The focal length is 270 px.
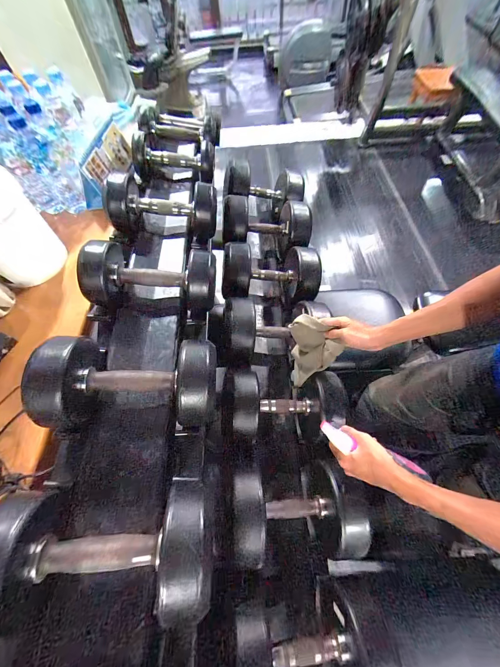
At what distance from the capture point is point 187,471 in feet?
1.42

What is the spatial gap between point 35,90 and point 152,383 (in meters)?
0.88

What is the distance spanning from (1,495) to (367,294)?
1141mm

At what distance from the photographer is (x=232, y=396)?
0.57m

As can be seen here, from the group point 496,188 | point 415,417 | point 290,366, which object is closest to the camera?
point 415,417

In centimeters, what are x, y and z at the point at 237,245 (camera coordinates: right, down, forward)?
(-3.6, -26.2, 79.4)

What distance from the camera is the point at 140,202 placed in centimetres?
59.1

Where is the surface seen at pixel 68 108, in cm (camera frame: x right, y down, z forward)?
(-50.9, -63.0, 74.6)

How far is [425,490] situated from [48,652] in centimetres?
53.0

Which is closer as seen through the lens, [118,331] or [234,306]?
[118,331]

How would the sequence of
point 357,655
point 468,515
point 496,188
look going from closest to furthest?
point 468,515, point 357,655, point 496,188

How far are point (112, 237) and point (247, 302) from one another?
352 millimetres

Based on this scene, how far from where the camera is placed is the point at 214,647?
0.43 meters

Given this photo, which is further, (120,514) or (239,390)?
(239,390)

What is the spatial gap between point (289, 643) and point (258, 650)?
0.06 metres

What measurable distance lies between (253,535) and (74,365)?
437mm

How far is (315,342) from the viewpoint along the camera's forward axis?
24.17 inches

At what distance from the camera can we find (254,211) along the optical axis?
1131 mm

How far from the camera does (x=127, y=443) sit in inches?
16.33

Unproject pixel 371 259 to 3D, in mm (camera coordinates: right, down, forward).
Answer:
(875, -535, 1920)

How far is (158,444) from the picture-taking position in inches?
16.73

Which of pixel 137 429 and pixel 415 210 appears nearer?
pixel 137 429

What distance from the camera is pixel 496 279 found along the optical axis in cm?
41.9
